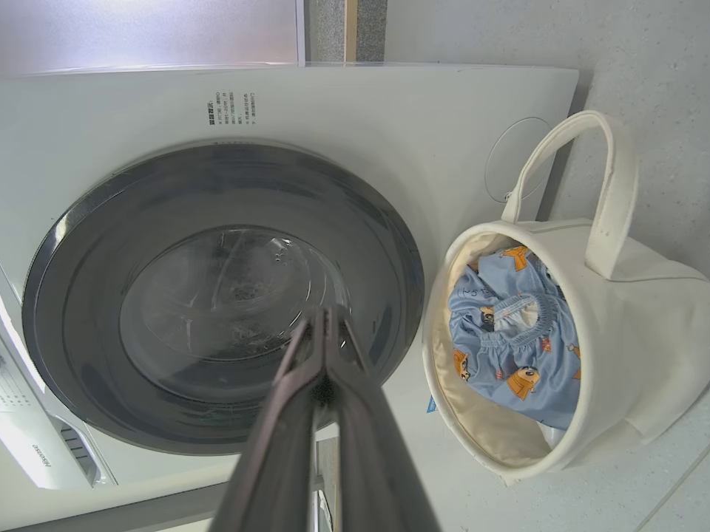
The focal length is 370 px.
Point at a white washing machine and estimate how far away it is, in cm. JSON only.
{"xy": [299, 111], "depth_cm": 38.9}
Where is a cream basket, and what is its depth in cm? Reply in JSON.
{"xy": [654, 318], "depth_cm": 30.4}
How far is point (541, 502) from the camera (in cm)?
64.8
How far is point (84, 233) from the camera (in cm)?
35.9
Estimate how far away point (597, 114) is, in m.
0.30
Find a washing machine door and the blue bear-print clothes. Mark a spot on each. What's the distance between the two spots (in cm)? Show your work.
Washing machine door: at (100, 295), depth ≈ 41.8 cm
Blue bear-print clothes: at (514, 333), depth ≈ 39.3 cm
Difference across the image ≈ 46.7 cm
Depth difference = 41.8 − 39.3 = 2.5 cm
Straight-line distance = √(difference across the image² + depth difference²) = √(46.7² + 2.5²) = 46.8 cm
